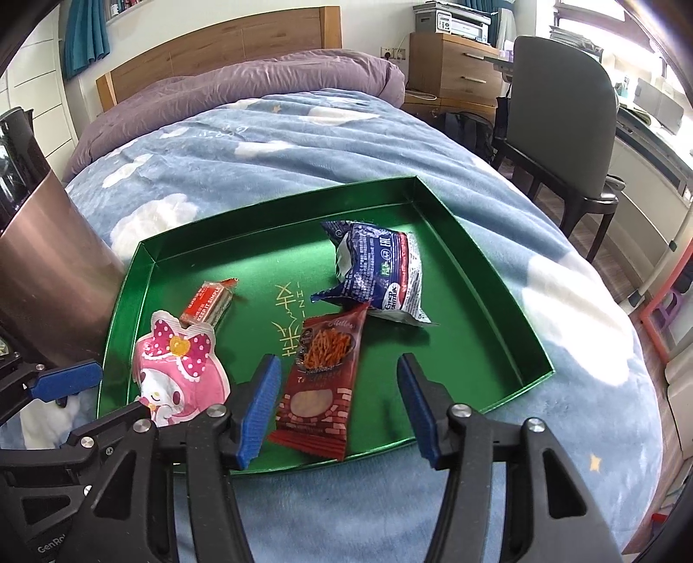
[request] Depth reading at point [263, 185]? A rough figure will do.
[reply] approximately 12 in
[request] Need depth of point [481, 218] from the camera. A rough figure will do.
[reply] approximately 10 in
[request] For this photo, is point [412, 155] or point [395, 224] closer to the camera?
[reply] point [395, 224]
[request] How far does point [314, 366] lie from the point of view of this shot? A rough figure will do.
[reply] approximately 6 in
